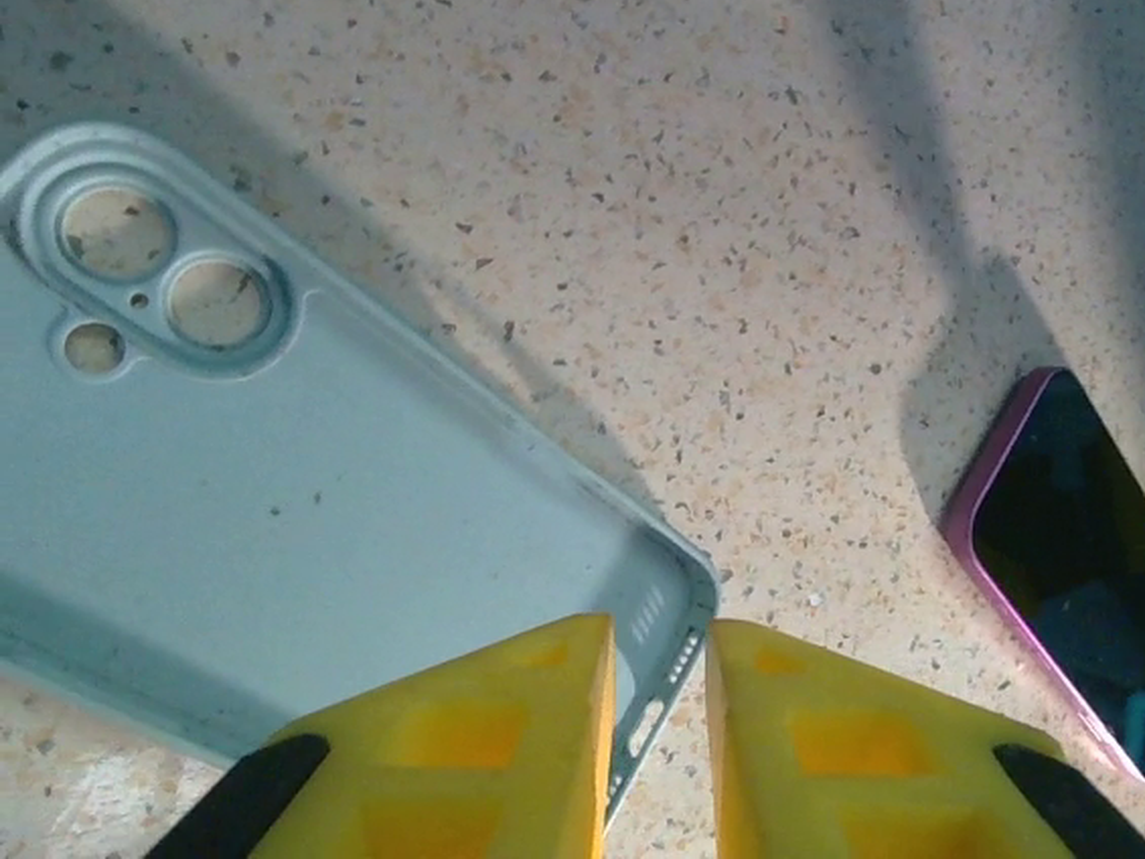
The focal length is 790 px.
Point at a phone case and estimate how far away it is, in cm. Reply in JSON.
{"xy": [268, 525], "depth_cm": 13.4}
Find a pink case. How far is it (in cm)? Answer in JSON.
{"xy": [957, 525], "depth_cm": 22.3}
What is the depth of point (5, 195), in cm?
11.7
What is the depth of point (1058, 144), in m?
0.258
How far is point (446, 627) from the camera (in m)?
0.150
